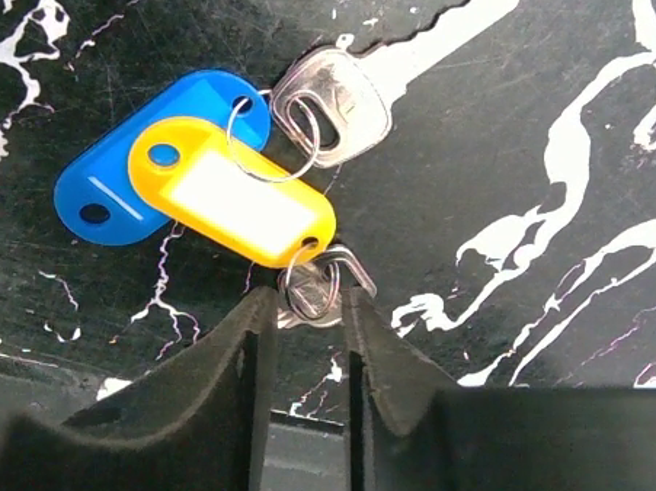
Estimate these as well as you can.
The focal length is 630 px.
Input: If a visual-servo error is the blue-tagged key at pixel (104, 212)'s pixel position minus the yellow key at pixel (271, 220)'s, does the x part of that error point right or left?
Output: left
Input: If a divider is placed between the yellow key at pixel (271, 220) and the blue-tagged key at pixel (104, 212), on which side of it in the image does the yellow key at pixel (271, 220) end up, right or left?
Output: right
